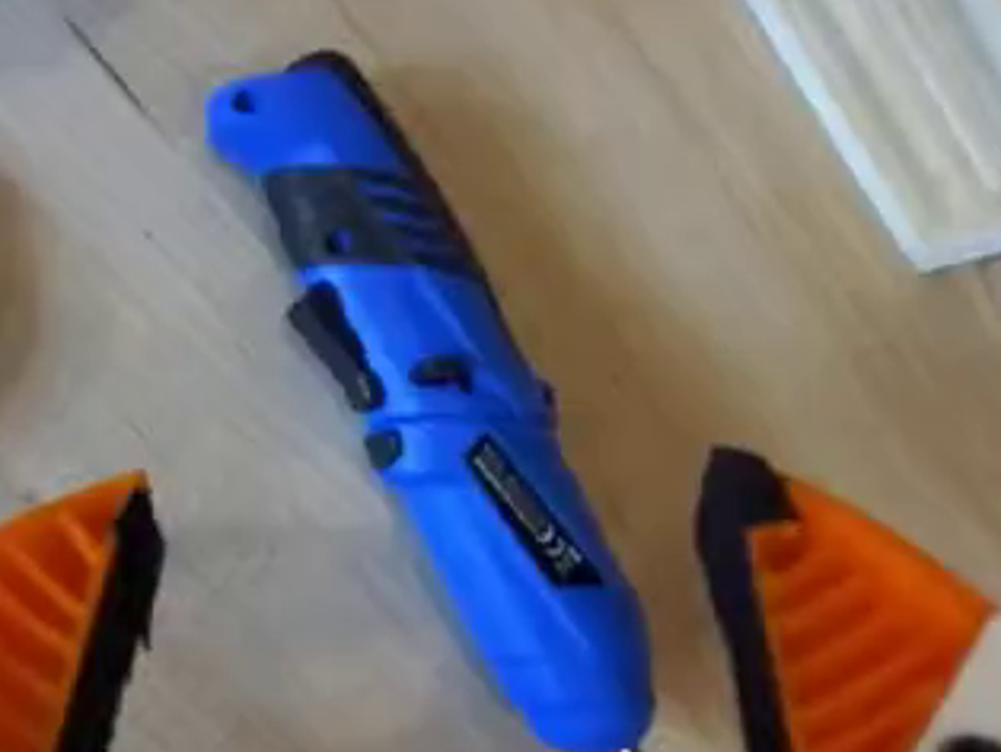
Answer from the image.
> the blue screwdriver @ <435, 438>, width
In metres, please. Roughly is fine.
0.05m
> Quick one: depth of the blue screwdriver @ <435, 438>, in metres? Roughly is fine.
0.30m
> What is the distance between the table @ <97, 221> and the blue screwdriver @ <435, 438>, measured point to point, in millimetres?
107mm
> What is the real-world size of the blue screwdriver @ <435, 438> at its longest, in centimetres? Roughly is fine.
20cm
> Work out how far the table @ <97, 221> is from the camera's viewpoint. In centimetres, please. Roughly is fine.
31cm
